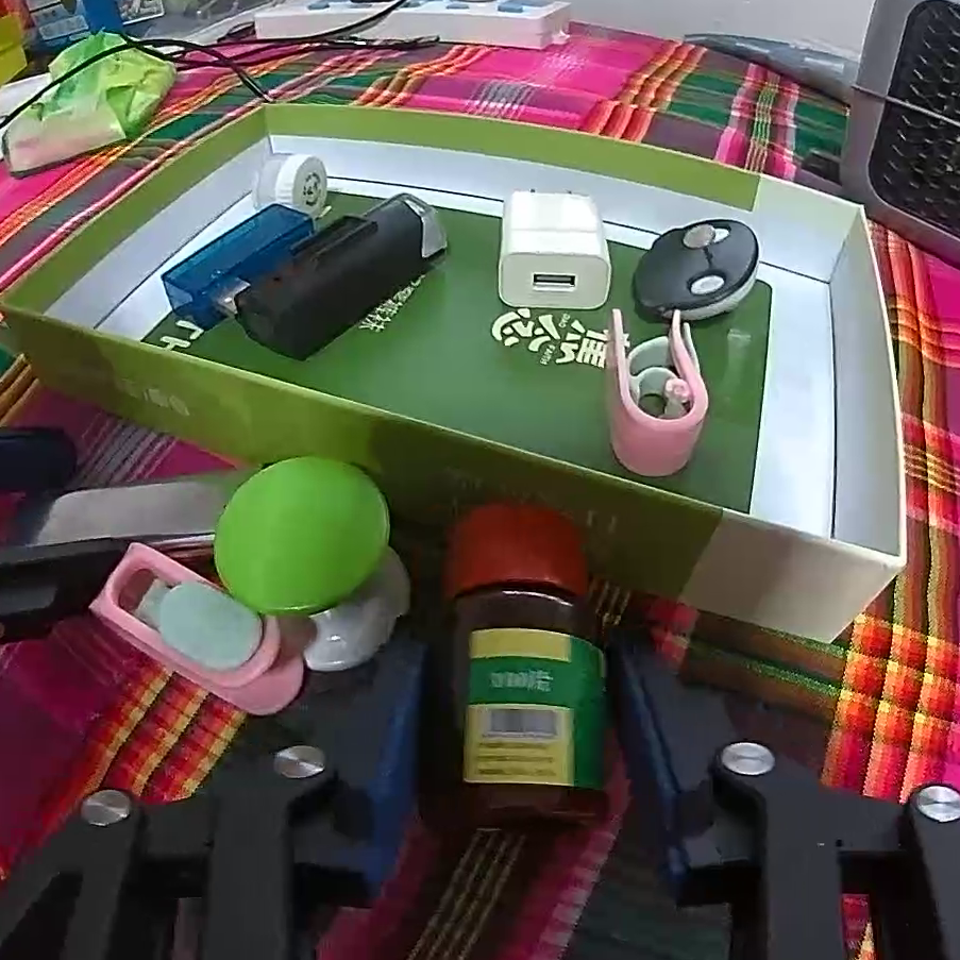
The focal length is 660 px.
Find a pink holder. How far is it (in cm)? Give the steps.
Location: (652, 442)
Endpoints: (607, 393), (707, 390)
Span in the image = √((707 - 607)² + (393 - 390)²) = 100 px
Actual span ≈ 2.4 cm
Depth = focal length × actual span / span in the image = 660 × 2.4 / 100 = 15.8 cm
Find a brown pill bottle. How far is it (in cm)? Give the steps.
Location: (527, 672)
Endpoints: (447, 665), (604, 663)
Span in the image = √((604 - 447)² + (665 - 663)²) = 157 px
Actual span ≈ 2.5 cm
Depth = focal length × actual span / span in the image = 660 × 2.5 / 157 = 10.5 cm
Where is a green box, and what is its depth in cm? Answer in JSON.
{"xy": [781, 533], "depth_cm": 10.6}
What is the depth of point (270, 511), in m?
0.11
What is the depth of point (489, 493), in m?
0.13
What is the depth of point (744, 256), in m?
0.18
